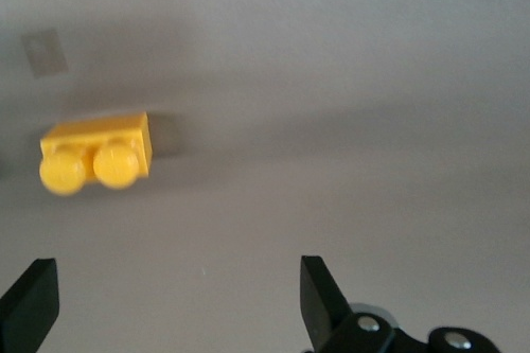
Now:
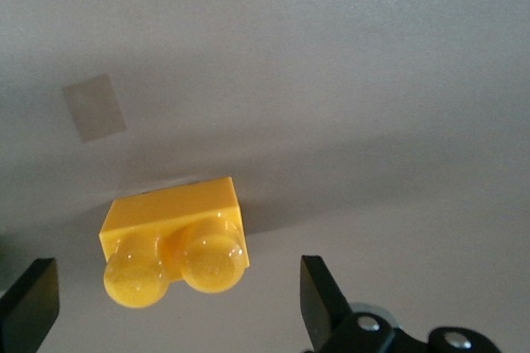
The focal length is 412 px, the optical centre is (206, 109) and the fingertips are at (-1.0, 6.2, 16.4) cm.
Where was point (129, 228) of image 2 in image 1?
[62, 139]
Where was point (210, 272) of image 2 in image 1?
[113, 172]
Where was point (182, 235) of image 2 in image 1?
[100, 147]
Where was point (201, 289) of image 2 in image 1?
[106, 183]
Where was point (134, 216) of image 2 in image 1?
[67, 131]
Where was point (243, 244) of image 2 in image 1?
[142, 156]
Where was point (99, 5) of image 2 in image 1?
out of view
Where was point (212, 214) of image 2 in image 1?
[123, 135]
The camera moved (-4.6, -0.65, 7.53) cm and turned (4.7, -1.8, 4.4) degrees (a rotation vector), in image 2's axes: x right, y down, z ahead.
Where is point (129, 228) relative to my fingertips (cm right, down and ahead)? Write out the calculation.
In image 1: (62, 139)
Lens distortion: small
Without the rotation = (62, 139) rotated by (-4.7, 1.8, -4.4) degrees = (79, 183)
Disparity in x = 79 − 129 = -50 px
Pixels from centre = 79 − 206 = -127 px
Depth = (focal length × move right − pixels from centre × move ahead) / disparity = (412 × (-4.6) − (-127) × 7.53) / (-50) = (-1895.2 − (-956.31)) / (-50) = -938.89 / (-50) = 18.8 cm
Right of the camera = (x − centre x) × depth / focal length = (129 − 206) × 18.8 / 412 = -3.5 cm
Down from the camera = (y − centre y) × depth / focal length = (228 − 109) × 18.8 / 412 = 5.4 cm
From the fingertips = (right, down, depth) − fingertips = (-3.5, 5.4, 18.8) − (-1.0, 6.2, 16.4) = (-2.5, -0.8, 2.4) cm
Between the fingers? no
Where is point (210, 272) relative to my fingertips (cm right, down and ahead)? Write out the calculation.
In image 1: (113, 172)
Lens distortion: small
Without the rotation = (113, 172) rotated by (-4.7, 1.8, -4.4) degrees = (132, 213)
Disparity in x = 132 − 210 = -78 px
Pixels from centre = 132 − 206 = -74 px
Depth = (focal length × move right − pixels from centre × move ahead) / disparity = (412 × (-4.6) − (-74) × 7.53) / (-78) = (-1895.2 − (-557.22)) / (-78) = -1337.98 / (-78) = 17.2 cm
Right of the camera = (x − centre x) × depth / focal length = (210 − 206) × 17.2 / 412 = 0.2 cm
Down from the camera = (y − centre y) × depth / focal length = (272 − 109) × 17.2 / 412 = 6.8 cm
From the fingertips = (right, down, depth) − fingertips = (0.2, 6.8, 17.2) − (-1.0, 6.2, 16.4) = (1.2, 0.6, 0.8) cm
Between the fingers? maybe
